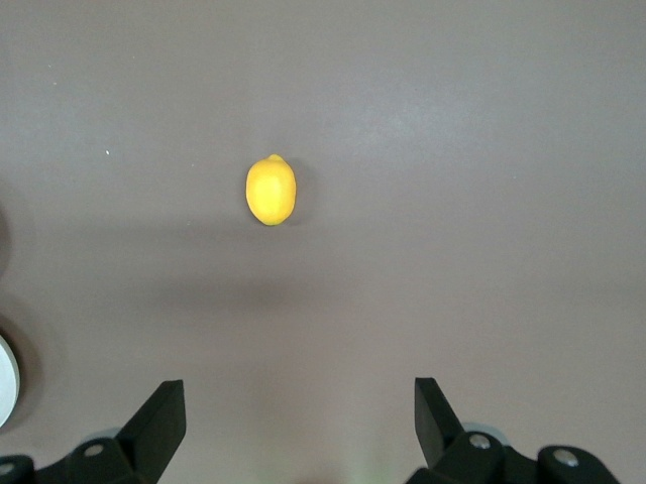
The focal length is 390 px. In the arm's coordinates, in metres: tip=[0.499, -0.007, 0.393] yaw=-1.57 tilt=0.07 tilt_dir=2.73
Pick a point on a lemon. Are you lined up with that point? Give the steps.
Lemon: at (270, 176)
Going straight down, the gripper lands at: (322, 235)
Gap right in the picture ≈ -0.064 m
Gap up in the picture ≈ 0.084 m
Picture right, in the arm's axes = (cos(yaw), sin(yaw)) = (cos(-1.57), sin(-1.57)) = (0.001, -1.000)
Picture up, in the arm's axes = (-sin(yaw), cos(yaw)) = (1.000, 0.001)
Move = gap right · picture right + gap up · picture up = -0.064 · (0.001, -1.000) + 0.084 · (1.000, 0.001) = (0.084, 0.064) m
New position = tip + move = (0.499, -0.007) + (0.084, 0.064) = (0.583, 0.057) m
Length of the move = √(0.084² + 0.064²) = 0.106 m
Lined up (within 0.02 m)? 0.106 ≥ 0.02, so no
